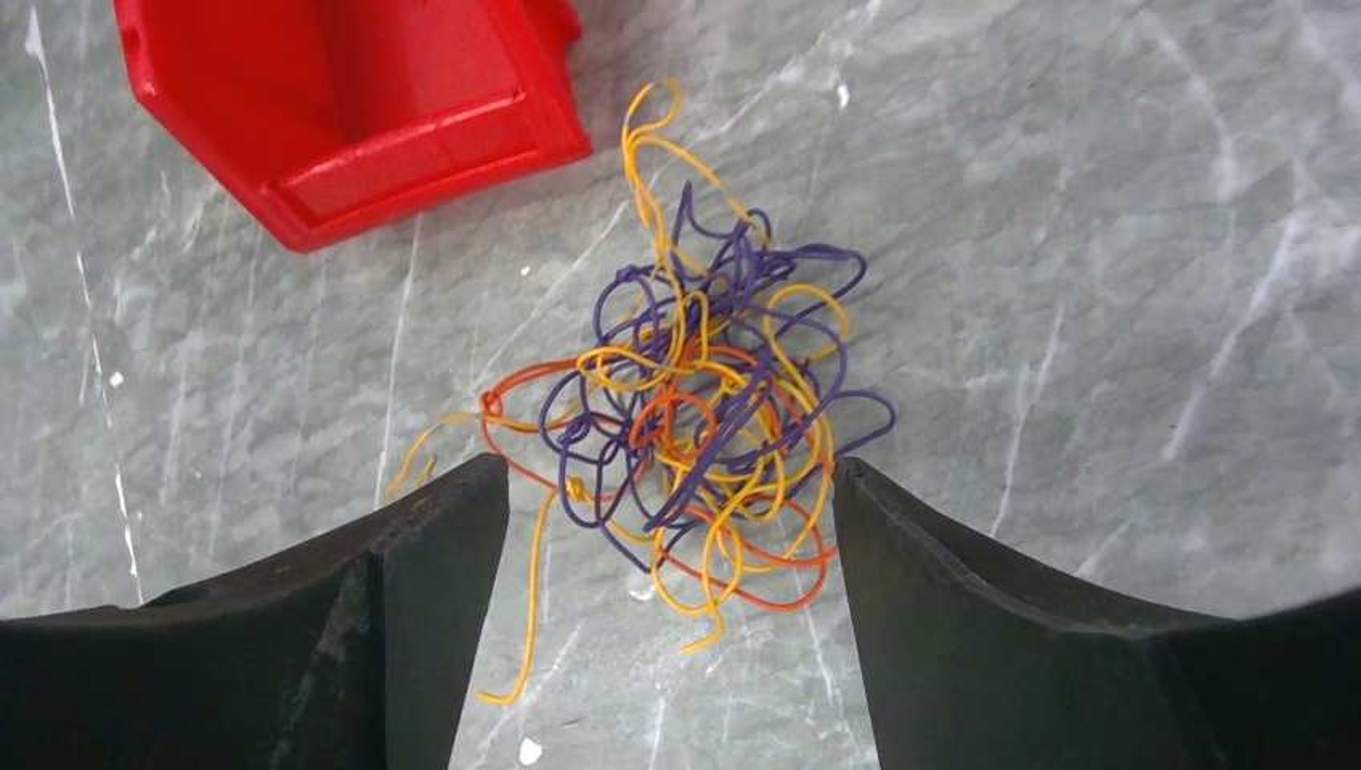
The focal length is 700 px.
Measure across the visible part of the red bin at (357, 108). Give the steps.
True span ≈ 12.7 cm
Edge pixels: (164, 125), (581, 125)
Span in pixels = 581 - 164 = 417 px
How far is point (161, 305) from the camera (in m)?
0.301
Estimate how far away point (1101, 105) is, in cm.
21.9
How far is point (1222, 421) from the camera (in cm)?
21.1
